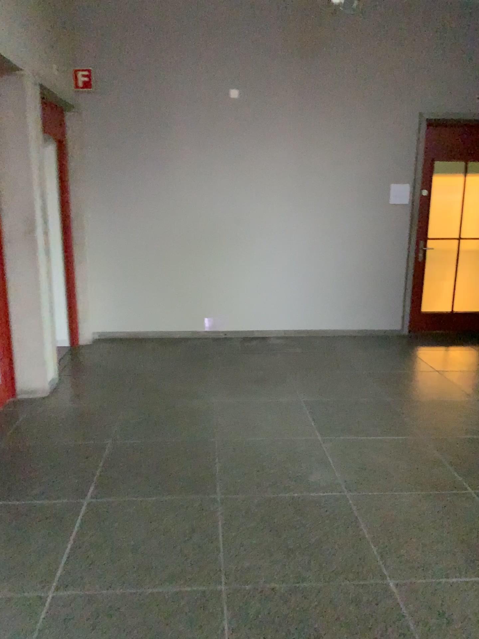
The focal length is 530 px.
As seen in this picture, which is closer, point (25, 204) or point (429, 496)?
point (429, 496)

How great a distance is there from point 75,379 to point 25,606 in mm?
2619

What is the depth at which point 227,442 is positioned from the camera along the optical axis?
11.2ft

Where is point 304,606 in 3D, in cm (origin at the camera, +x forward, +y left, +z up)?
(204, -25, -114)

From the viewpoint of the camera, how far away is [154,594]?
209cm

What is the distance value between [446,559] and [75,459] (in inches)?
81.6

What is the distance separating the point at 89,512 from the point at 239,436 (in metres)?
1.15

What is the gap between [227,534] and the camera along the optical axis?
2.46 metres

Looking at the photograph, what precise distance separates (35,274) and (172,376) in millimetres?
1418

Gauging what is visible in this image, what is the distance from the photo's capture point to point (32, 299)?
158 inches

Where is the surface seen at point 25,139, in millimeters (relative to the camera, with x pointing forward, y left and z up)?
(3822, 1545, 1249)

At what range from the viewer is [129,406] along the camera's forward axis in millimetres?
3955

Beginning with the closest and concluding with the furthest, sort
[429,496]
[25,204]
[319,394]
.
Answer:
[429,496], [25,204], [319,394]

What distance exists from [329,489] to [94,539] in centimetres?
123

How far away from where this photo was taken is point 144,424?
12.0ft

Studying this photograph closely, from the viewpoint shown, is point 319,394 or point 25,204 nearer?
point 25,204

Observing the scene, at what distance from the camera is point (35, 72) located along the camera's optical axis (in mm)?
4113

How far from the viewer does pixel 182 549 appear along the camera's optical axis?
236 cm

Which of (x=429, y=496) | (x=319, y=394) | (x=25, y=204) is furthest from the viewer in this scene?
(x=319, y=394)

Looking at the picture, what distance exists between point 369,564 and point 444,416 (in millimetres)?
1832

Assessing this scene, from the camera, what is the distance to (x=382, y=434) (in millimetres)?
3539

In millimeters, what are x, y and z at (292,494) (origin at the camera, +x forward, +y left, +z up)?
(2805, -284, -965)
